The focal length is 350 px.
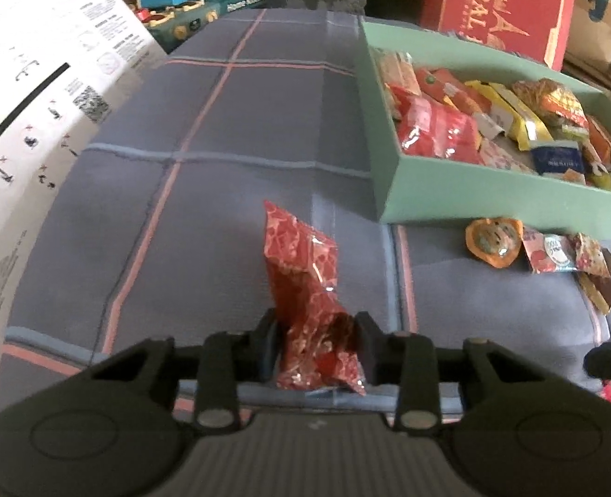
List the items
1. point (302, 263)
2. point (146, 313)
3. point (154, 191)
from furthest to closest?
1. point (154, 191)
2. point (146, 313)
3. point (302, 263)

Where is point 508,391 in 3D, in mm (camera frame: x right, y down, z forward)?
(44, 32, 62)

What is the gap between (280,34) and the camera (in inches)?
15.69

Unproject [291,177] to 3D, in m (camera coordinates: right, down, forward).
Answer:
(-0.010, -0.049, 0.237)

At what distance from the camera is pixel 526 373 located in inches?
2.82

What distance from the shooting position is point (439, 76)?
333 millimetres

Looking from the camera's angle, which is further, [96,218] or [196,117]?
[196,117]

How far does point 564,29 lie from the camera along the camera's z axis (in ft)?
1.553

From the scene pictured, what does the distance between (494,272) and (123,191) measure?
0.848 feet

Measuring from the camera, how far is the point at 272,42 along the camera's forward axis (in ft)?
1.241

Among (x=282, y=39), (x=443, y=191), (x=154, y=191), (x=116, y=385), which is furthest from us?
(x=282, y=39)

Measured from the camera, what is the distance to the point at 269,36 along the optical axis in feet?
1.293

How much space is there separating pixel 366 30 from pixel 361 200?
0.714 ft

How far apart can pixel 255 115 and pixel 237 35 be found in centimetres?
21.1

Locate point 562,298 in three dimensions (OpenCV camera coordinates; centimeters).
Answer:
(18.0, 3.8, 19.1)

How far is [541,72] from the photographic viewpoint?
0.319 m

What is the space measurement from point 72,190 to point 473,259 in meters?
0.288

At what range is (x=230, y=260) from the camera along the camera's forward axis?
195 millimetres

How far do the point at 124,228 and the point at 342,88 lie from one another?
0.239 m

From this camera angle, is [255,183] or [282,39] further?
[282,39]

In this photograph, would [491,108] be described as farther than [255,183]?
Yes

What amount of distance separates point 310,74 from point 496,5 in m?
0.518

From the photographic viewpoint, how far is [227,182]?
23.1 centimetres
